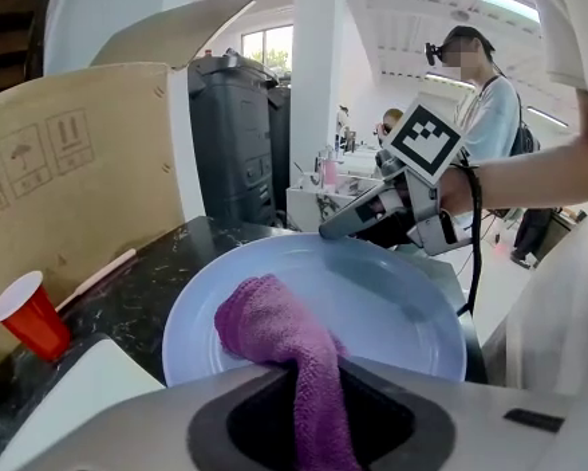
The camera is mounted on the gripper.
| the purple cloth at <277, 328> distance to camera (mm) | 96 |
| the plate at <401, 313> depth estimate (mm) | 183 |
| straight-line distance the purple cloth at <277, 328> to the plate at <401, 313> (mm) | 153 |
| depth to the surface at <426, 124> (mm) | 161 |
